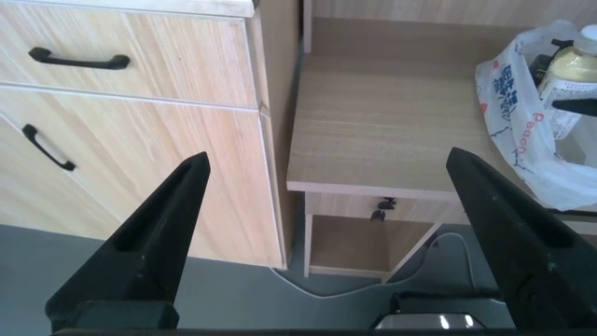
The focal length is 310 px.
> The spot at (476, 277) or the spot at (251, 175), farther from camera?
the spot at (476, 277)
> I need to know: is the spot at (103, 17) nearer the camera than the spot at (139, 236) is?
no
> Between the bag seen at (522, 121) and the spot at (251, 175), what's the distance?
roughly 43.8 cm
